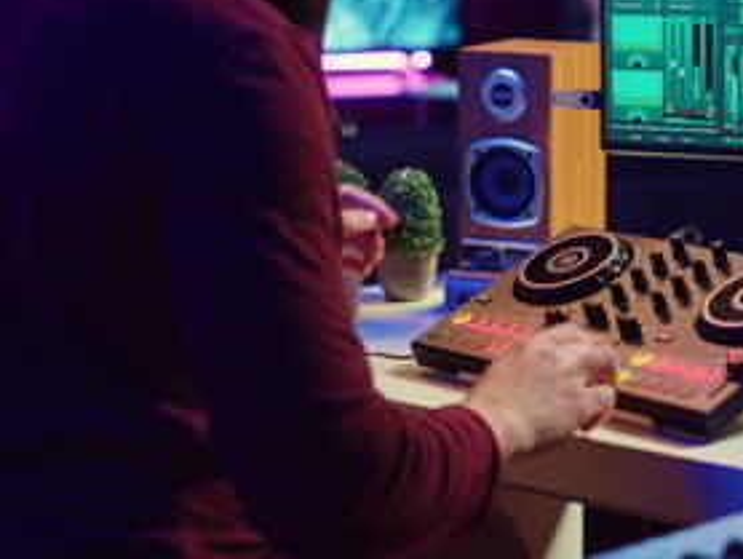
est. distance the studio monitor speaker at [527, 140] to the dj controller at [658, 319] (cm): 47.0
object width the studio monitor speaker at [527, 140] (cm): 14.4
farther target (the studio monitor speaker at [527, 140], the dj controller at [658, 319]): studio monitor speaker
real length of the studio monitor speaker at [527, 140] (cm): 20.8
